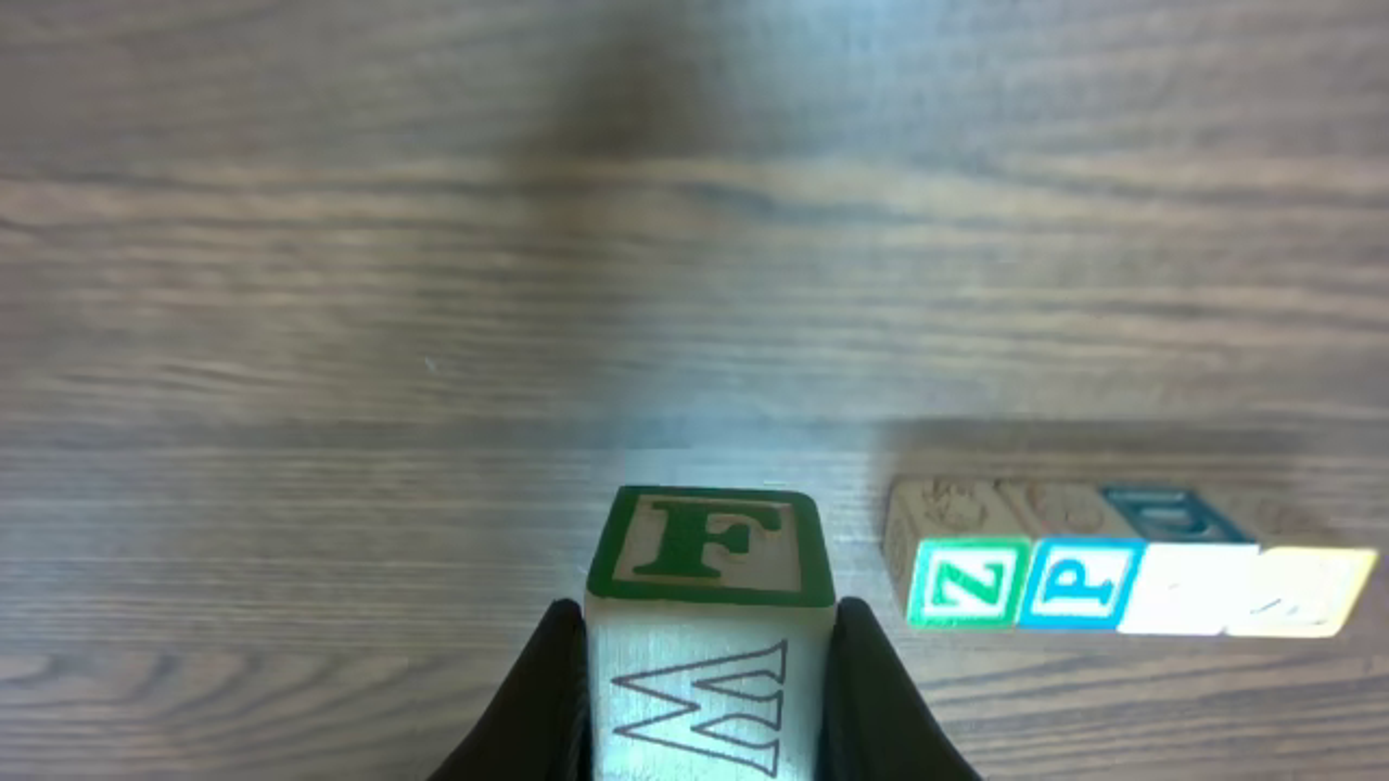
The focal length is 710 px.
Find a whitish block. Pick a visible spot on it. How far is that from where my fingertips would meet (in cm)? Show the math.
Where the fingertips would meet: pixel (690, 641), depth: about 9.5 cm
Whitish block: pixel (710, 586), depth: about 8.5 cm
Ahead = object depth - fingertip depth = 8.5 - 9.5 = -1.0 cm
Right of the fingertips: about 0.3 cm
Down from the fingertips: about -1.0 cm
Distance = sqrt(ahead^2 + right^2 + down^2) = sqrt((-1.0)^2 + 0.3^2 + (-1.0)^2) = 1.4 cm
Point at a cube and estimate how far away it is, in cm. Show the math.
Location: (958, 541)
Edge pixels: (958, 480), (958, 628)
Span in pixels = 628 - 480 = 148 px
Physical span: about 4.2 cm
Depth = focal length * physical span / span in pixels = 710 * 4.2 / 148 = 20.1 cm
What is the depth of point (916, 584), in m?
0.190
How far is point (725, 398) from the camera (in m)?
0.203
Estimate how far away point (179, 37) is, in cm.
16.6
